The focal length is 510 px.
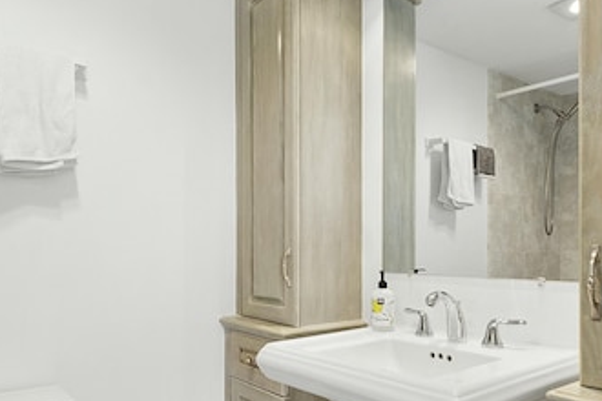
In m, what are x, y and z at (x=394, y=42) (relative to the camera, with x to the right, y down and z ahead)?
(0.35, -0.57, 1.99)

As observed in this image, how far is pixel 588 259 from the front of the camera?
3.21 feet

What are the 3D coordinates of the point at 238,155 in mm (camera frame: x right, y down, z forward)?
(-269, -176, 2165)

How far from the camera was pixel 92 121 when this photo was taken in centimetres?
182

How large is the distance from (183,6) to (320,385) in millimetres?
1593

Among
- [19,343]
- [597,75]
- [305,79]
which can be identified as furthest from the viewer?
[305,79]

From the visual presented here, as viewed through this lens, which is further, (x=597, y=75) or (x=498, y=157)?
(x=498, y=157)

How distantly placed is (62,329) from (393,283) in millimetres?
1191

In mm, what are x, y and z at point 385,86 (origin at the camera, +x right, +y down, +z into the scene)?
(314, -414, 1982)

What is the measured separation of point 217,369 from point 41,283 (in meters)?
0.78

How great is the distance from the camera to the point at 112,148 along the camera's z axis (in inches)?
73.2

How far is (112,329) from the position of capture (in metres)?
1.79

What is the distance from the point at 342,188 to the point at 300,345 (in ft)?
2.21

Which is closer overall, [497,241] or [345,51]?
[497,241]

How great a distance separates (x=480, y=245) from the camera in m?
1.67

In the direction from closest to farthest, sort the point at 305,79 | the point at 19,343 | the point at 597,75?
the point at 597,75 < the point at 19,343 < the point at 305,79

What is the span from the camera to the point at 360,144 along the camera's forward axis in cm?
204

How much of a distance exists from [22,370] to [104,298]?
1.16 ft

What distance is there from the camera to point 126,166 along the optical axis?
1.88m

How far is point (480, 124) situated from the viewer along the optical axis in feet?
5.70

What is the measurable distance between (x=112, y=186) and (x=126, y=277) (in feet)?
1.11

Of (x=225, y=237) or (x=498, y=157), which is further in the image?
(x=225, y=237)

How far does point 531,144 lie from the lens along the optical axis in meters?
1.59
